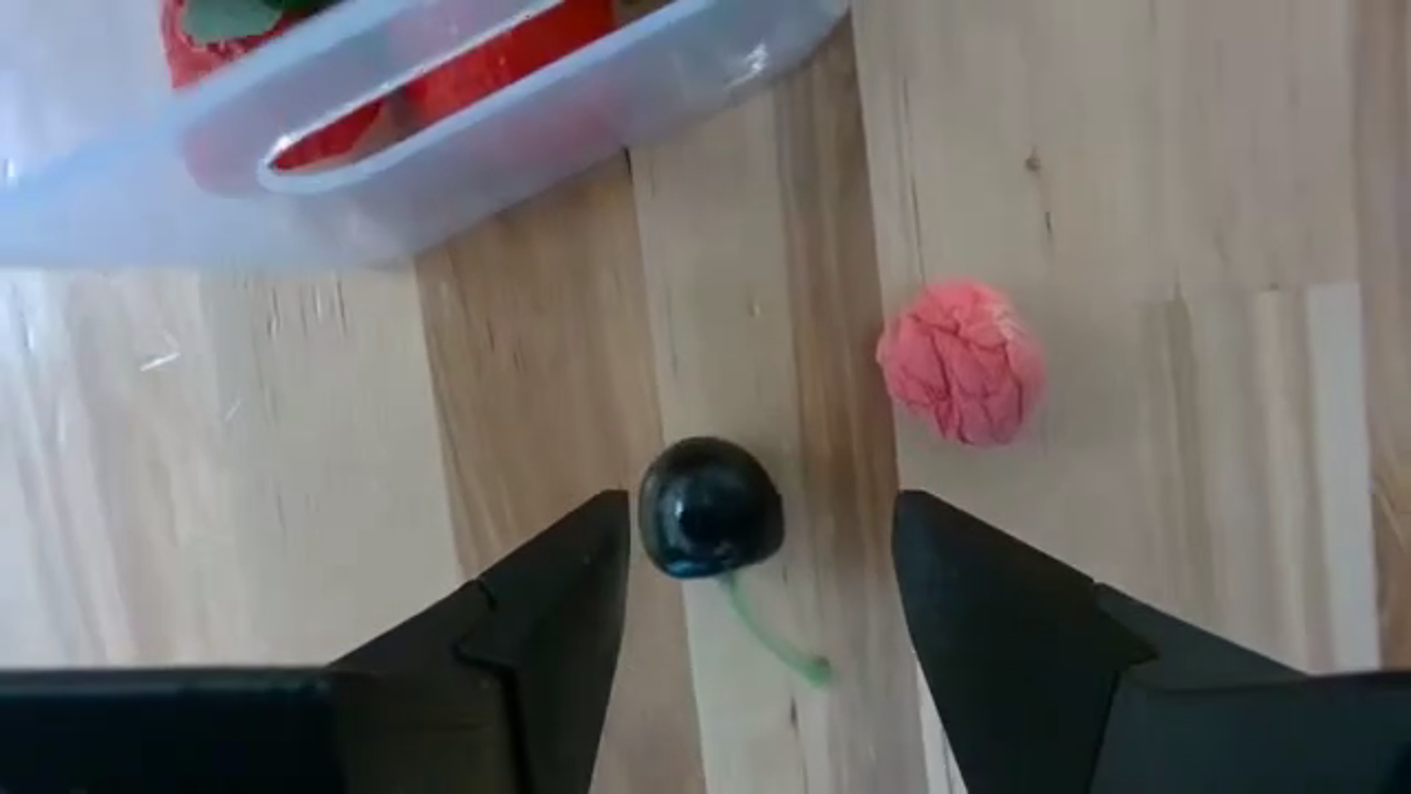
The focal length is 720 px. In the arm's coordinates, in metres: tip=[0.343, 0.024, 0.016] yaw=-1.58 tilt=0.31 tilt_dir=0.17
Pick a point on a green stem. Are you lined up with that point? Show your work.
Green stem: pixel (766, 634)
Where the gripper would land: (774, 507)
Gap right in the picture ≈ -0.001 m
Gap up in the picture ≈ -0.026 m
Picture right, in the arm's axes = (cos(yaw), sin(yaw)) = (cos(-1.58), sin(-1.58)) = (-0.009, -1.000)
Picture up, in the arm's axes = (-sin(yaw), cos(yaw)) = (1.000, -0.009)
Move = gap right × picture right + gap up × picture up = -0.001 × (-0.009, -1.000) + (-0.026) × (1.000, -0.009) = (-0.026, 0.001) m
New position = tip + move = (0.343, 0.024) + (-0.026, 0.001) = (0.317, 0.025) m
Length of the move = √((-0.026)² + 0.001²) = 0.026 m
Lined up (within 0.02 m)? 0.026 ≥ 0.02, so no
